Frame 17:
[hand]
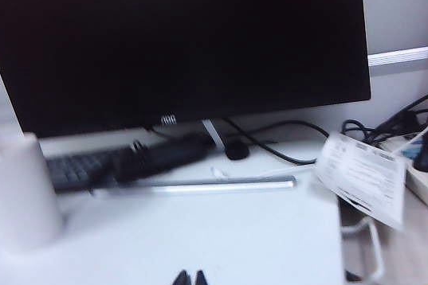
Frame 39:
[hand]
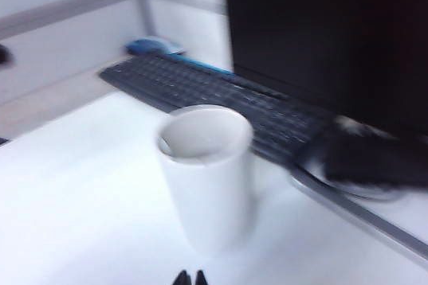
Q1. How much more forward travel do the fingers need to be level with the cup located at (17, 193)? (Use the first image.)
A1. Looks like 247 mm.

